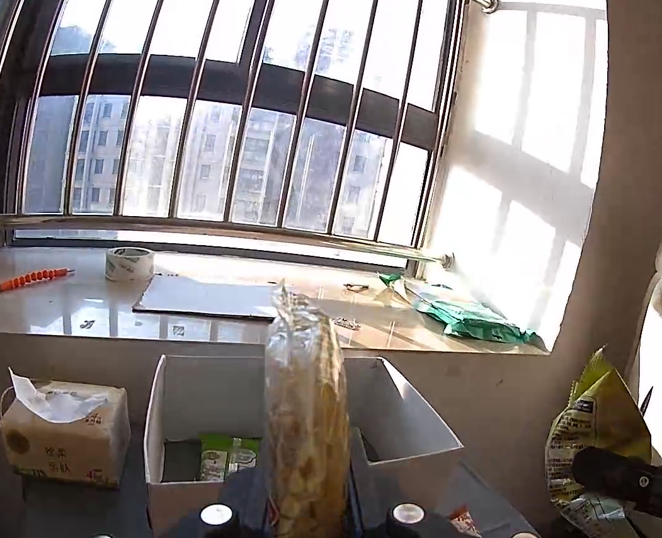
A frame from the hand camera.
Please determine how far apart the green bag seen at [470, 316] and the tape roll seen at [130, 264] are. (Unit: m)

Roughly 0.642 m.

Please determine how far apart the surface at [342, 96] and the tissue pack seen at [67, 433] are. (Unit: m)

Roughly 0.891 m.

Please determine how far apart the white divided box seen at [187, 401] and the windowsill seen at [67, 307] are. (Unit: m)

Roughly 0.249 m.

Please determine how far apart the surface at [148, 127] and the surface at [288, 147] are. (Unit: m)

Roughly 0.325 m.

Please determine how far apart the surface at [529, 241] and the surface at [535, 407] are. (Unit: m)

Roughly 0.375 m.

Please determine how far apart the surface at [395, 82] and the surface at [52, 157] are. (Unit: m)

Roughly 0.862 m.

